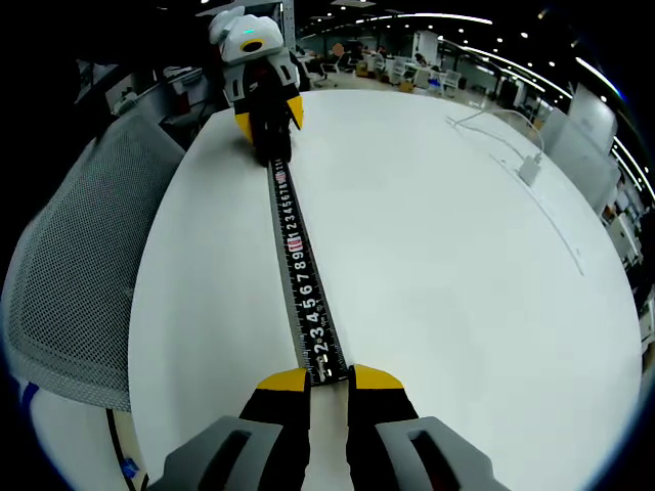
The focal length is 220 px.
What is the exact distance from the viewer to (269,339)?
13.5 cm

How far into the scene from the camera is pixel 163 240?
0.183 m

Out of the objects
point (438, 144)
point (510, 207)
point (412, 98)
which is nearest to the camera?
point (510, 207)

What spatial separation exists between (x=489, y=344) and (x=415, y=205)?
0.149 metres

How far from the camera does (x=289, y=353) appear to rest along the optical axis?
13.0 centimetres

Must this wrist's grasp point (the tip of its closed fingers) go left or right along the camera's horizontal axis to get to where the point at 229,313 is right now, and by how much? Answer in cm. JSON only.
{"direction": "left", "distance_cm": 7.8}

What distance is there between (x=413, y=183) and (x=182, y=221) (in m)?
0.264

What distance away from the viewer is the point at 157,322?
0.444 ft

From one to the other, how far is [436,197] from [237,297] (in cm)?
21.9

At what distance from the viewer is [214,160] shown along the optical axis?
0.871 ft

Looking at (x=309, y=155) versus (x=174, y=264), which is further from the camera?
(x=309, y=155)

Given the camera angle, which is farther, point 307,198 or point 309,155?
point 309,155

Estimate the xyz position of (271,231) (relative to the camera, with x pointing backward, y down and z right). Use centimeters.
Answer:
(-18.5, -2.6, -5.2)

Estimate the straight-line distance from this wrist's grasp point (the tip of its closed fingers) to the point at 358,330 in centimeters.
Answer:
2.5

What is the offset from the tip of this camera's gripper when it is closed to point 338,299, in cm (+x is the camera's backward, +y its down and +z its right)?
(-2.6, -3.5, 0.2)

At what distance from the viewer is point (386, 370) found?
0.123 meters

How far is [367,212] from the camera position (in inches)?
7.74

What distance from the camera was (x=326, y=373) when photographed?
11.4cm

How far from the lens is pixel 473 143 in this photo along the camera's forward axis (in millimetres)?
313

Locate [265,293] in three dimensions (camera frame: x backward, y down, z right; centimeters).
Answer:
(-15.3, 2.4, -4.8)

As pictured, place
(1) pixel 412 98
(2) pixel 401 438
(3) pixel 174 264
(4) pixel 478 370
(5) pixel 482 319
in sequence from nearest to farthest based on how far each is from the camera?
(2) pixel 401 438 → (4) pixel 478 370 → (5) pixel 482 319 → (3) pixel 174 264 → (1) pixel 412 98

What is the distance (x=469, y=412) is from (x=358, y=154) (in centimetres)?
29.4

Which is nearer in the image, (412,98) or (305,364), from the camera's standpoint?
(305,364)

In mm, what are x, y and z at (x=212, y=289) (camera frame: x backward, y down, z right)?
(-154, 23, -94)

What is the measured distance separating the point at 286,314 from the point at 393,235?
0.362 ft

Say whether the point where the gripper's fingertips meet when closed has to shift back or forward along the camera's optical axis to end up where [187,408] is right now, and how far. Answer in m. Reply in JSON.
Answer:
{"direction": "back", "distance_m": 0.023}

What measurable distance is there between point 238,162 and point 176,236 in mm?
135
